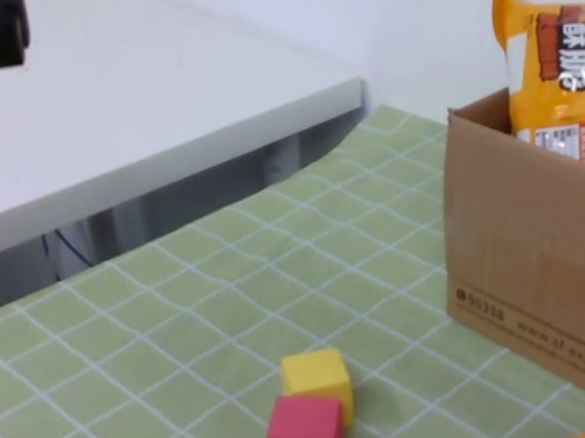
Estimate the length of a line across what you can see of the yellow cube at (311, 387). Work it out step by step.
True span ≈ 4.1 cm
Edges: (282, 387), (351, 387)
Span in the image = 351 - 282 = 69 px
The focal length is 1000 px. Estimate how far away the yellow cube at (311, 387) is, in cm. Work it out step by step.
Distance from the camera = focal length · true span / span in the image = 1000 · 4.1 / 69 = 59.4 cm
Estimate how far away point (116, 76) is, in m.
1.047
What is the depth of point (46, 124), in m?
0.959
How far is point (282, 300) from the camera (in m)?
0.724
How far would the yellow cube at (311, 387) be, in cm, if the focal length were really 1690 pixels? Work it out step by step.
Distance from the camera = focal length · true span / span in the image = 1690 · 4.1 / 69 = 100.4 cm
